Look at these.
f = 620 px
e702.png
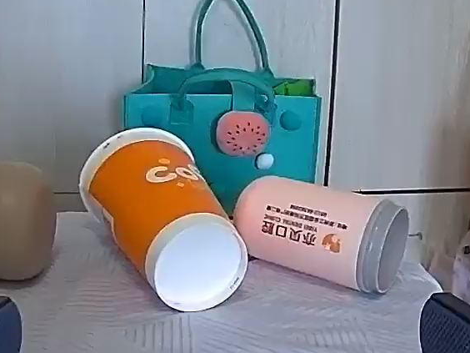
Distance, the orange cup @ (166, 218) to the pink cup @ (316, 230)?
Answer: 9.9 cm
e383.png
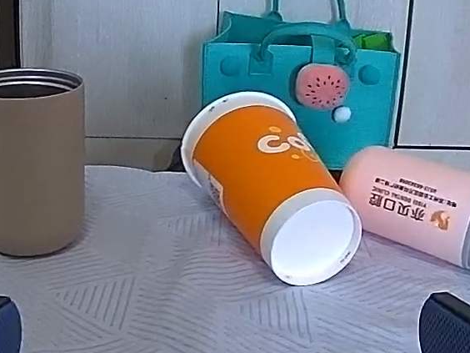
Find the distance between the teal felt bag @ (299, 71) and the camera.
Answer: 89.2 cm
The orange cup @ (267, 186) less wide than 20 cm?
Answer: yes
